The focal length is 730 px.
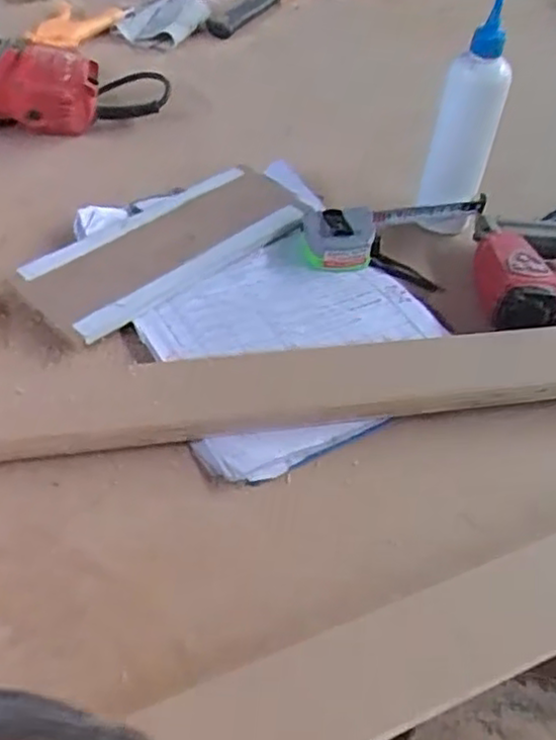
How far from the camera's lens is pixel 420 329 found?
556 millimetres

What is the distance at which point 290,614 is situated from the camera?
0.40m

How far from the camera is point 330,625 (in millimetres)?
384

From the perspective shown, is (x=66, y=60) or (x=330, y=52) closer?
(x=66, y=60)

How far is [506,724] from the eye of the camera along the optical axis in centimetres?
70.8

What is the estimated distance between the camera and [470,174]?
2.063ft

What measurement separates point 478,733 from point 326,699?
43.2 centimetres

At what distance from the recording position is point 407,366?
0.49 metres

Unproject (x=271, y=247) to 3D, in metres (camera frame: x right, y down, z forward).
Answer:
(-0.005, -0.104, 0.612)

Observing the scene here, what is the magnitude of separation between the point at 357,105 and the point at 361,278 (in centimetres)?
54.0

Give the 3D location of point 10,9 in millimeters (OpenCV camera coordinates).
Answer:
(-359, -484, 972)

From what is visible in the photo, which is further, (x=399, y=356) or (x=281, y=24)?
(x=281, y=24)

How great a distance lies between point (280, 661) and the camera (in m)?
0.37

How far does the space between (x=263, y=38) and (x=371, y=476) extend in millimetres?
747

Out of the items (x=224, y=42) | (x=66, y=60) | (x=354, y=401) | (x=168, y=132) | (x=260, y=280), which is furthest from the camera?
(x=224, y=42)

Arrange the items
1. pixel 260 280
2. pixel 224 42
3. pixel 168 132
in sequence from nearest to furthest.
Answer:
pixel 260 280 < pixel 168 132 < pixel 224 42

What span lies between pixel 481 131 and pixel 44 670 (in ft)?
1.67

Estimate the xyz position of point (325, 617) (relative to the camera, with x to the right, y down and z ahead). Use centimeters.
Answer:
(2.5, 13.2, 39.1)

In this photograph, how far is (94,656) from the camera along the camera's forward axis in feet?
1.28

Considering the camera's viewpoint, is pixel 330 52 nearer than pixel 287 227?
No

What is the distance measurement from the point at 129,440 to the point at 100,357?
0.267 ft

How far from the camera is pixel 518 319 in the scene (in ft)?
1.80

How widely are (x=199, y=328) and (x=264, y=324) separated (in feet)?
0.16
